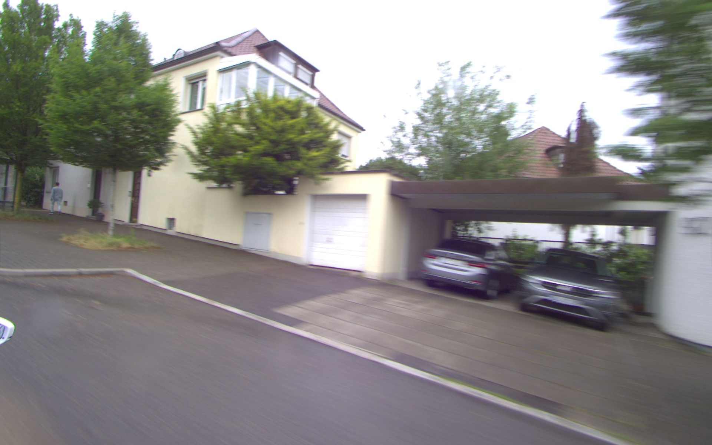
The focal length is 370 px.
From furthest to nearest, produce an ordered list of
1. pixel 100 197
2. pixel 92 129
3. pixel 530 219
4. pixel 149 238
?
pixel 100 197 → pixel 149 238 → pixel 530 219 → pixel 92 129

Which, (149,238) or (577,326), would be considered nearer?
(577,326)

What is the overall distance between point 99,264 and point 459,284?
322 inches

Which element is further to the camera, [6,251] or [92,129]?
[92,129]

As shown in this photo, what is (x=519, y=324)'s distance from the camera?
22.7ft

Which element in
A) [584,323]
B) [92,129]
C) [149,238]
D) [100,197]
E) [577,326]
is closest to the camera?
[577,326]

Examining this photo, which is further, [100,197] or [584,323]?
[100,197]

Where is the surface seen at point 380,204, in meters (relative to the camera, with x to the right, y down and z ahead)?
(0.62, -0.72, 9.89)

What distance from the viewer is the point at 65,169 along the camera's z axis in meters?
21.2

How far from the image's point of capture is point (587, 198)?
8.19m

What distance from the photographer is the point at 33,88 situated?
42.9ft

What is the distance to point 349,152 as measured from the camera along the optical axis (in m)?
21.9

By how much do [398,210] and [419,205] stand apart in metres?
0.62

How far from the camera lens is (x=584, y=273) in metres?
7.89

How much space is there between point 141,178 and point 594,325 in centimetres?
1737

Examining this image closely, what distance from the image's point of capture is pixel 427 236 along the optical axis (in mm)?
12461

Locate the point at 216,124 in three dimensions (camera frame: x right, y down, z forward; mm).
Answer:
(-3940, -2900, 10191)

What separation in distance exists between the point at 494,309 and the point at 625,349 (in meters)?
2.42

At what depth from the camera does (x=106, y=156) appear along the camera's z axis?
34.3 feet

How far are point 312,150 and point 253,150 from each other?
2.52 metres

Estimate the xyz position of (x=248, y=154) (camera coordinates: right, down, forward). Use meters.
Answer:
(-2.92, -2.00, 9.78)

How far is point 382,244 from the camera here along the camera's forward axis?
9815 millimetres

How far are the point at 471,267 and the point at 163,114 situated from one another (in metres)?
9.72
